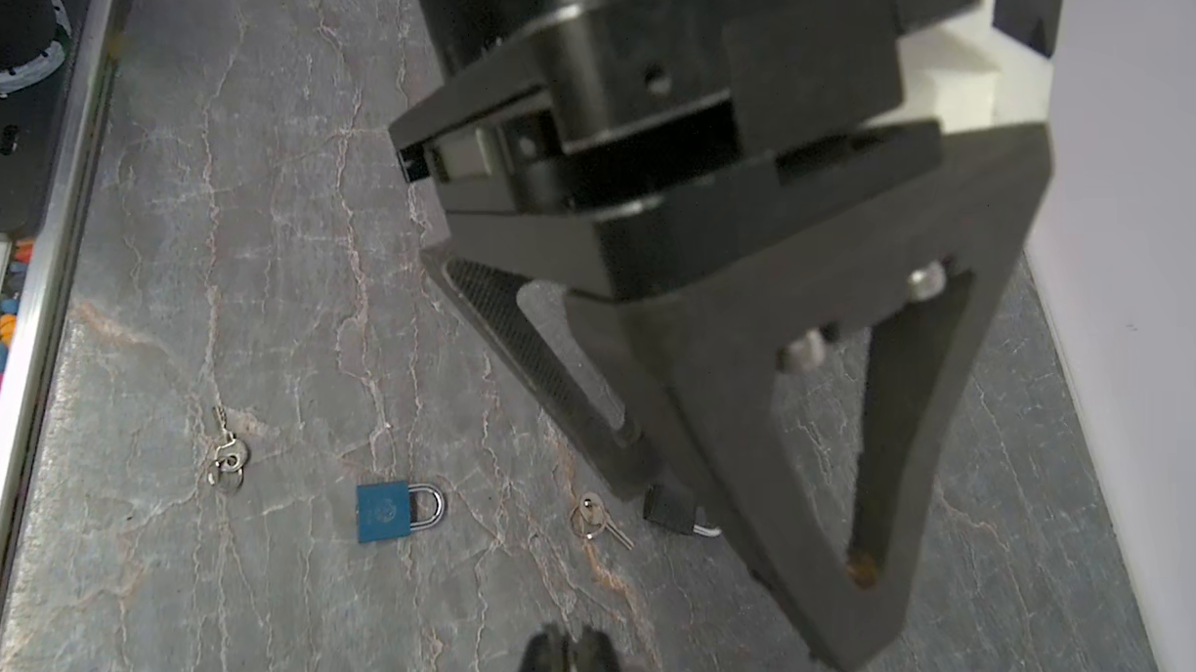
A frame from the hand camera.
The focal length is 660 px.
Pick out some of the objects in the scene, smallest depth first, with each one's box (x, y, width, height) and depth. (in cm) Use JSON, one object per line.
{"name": "small metal key", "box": [206, 406, 43, 82], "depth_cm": 30.9}
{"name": "blue padlock", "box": [357, 482, 90, 61], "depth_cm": 31.6}

